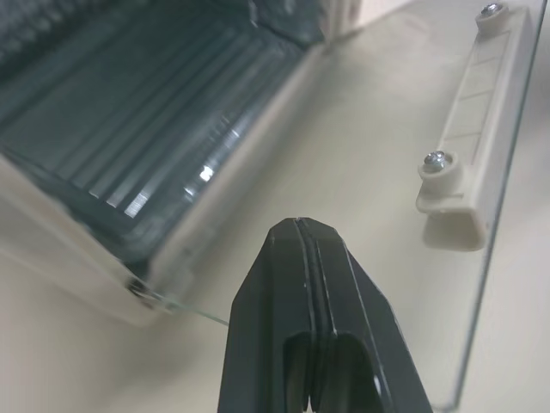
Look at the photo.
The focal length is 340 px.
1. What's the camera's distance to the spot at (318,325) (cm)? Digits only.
6
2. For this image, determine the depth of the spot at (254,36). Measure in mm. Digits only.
290
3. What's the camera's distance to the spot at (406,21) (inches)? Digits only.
14
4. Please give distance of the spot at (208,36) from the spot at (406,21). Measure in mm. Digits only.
210
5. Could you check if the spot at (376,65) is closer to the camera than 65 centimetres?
Yep
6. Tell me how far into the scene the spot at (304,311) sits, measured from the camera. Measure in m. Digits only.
0.06
